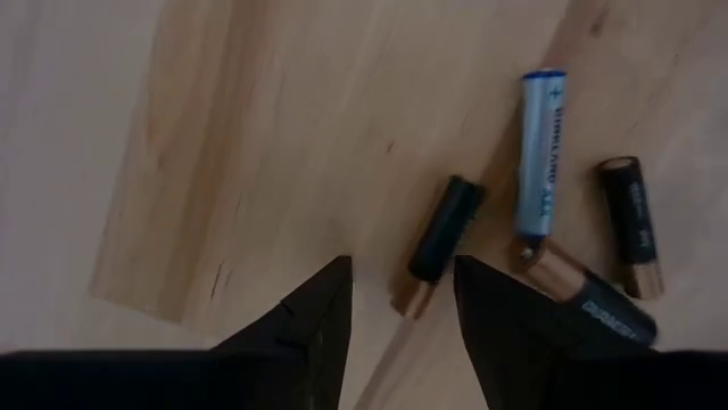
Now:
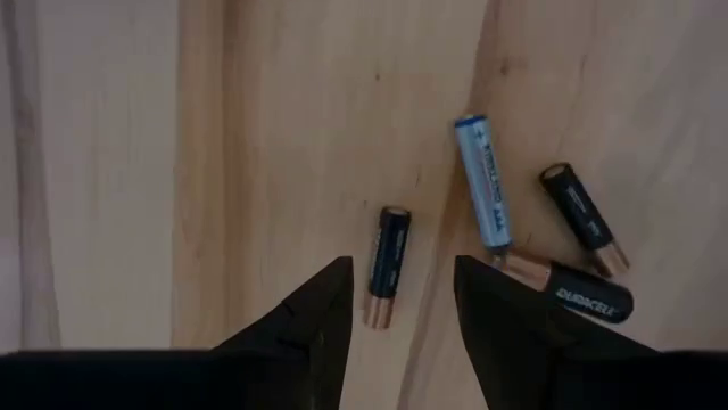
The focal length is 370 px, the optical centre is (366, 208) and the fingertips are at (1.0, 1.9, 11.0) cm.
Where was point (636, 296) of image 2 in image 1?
[661, 327]
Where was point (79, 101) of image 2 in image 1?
out of view
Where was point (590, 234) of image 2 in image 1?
[637, 244]
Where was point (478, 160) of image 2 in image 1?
[542, 124]
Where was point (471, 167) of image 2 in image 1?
[532, 130]
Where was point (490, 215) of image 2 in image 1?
[537, 196]
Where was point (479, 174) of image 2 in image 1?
[538, 142]
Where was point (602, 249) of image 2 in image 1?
[640, 266]
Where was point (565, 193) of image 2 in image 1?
[628, 189]
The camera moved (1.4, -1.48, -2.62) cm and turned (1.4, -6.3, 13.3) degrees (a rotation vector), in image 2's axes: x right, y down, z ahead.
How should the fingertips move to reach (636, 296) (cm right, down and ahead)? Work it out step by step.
In image 1: (661, 327)
Lens distortion: small
With the camera's turn undone = (661, 327) rotated by (-1.4, 6.3, -13.3) degrees = (760, 266)
Disparity in x = 760 - 636 = 124 px
Pixels from centre = 760 - 366 = 394 px
Depth = (focal length * move right - pixels from centre * move ahead) / disparity = (370 * 1.4 - 394 * (-2.62)) / 124 = (518 - (-1032.28)) / 124 = 1550.28 / 124 = 12.5 cm
Right of the camera = (x - centre x) * depth / focal length = (636 - 366) * 12.5 / 370 = 9.1 cm
Down from the camera = (y - centre y) * depth / focal length = (296 - 208) * 12.5 / 370 = 3.0 cm
Offset = (right, down, depth) - fingertips = (9.1, 3.0, 12.5) - (1.0, 1.9, 11.0) = (8.1, 1.1, 1.5) cm
Between the fingers? no
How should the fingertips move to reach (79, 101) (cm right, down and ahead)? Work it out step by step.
In image 1: out of view, so can't triangulate
Estimated depth ~ 11.8 cm
Right of the camera ~ -9.3 cm
Down from the camera ~ -3.5 cm
Offset = (right, down, depth) - fingertips = (-9.3, -3.5, 11.8) - (1.0, 1.9, 11.0) = (-10.3, -5.4, 0.8) cm
Between the fingers? no
